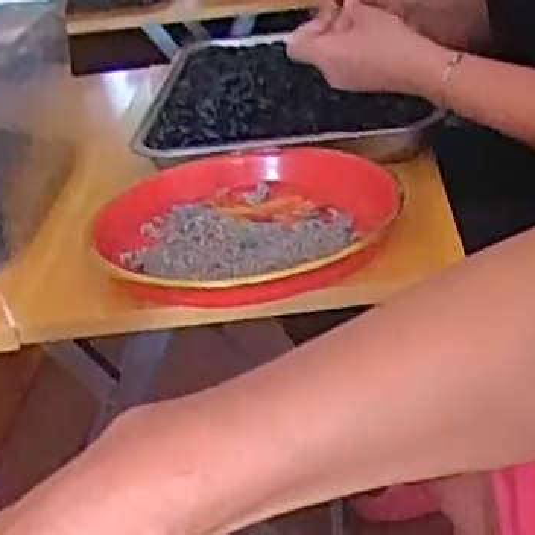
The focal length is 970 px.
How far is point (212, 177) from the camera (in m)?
0.672
